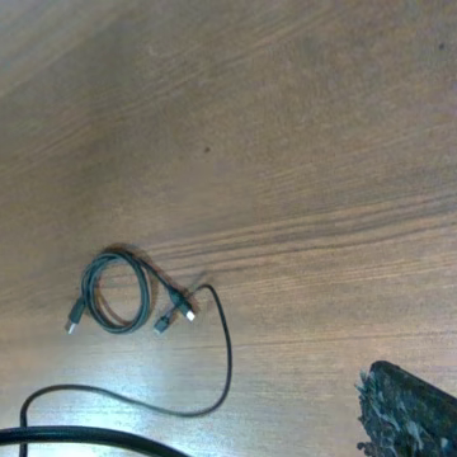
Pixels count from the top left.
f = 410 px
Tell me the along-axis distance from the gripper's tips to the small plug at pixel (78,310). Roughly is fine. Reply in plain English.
308 mm more.

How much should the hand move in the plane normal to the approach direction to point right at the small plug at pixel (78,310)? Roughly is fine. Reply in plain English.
It's 104 mm left and 203 mm down in the gripper's frame.

